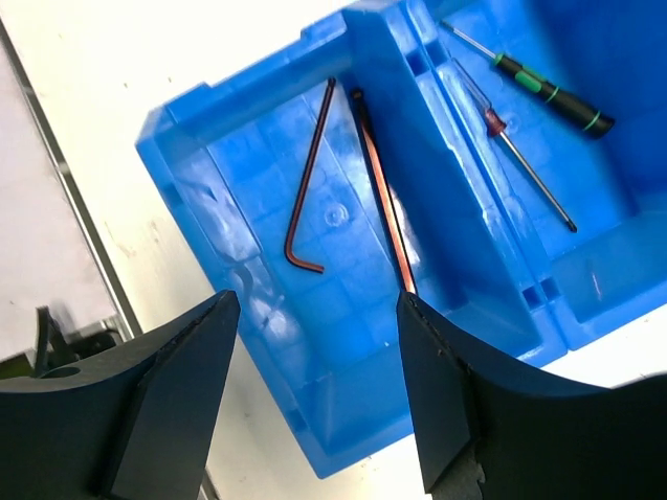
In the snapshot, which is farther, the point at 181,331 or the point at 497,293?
the point at 497,293

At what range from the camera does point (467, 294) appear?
0.987ft

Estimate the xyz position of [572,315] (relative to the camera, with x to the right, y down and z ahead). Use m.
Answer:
(0.122, 0.033, 0.207)

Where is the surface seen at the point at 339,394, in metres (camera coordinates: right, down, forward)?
(0.004, 0.098, 0.276)

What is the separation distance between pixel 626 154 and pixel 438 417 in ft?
0.969

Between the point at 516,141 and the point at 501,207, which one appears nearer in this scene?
the point at 501,207

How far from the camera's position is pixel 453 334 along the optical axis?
0.332ft

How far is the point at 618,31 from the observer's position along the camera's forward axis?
0.260 metres

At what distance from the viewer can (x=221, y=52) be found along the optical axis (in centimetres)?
31.1

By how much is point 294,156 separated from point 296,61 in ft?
0.236

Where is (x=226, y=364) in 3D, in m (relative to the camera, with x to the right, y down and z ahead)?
(-0.036, 0.038, 0.136)

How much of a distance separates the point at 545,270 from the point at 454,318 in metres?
0.103

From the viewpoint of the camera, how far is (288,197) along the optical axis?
1.030 feet

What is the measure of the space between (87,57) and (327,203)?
0.214 meters

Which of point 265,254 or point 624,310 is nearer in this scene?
point 624,310

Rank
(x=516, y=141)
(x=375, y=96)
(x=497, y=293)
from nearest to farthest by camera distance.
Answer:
(x=497, y=293)
(x=375, y=96)
(x=516, y=141)

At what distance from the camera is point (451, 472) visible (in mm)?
84

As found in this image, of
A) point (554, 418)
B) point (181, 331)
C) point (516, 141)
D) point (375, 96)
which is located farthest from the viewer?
point (516, 141)

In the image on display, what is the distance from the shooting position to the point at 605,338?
32.2 cm

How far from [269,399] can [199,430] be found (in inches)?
9.10

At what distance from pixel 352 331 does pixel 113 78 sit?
26.7cm

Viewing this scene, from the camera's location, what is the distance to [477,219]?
21.3 centimetres

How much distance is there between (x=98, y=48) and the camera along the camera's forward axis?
311mm
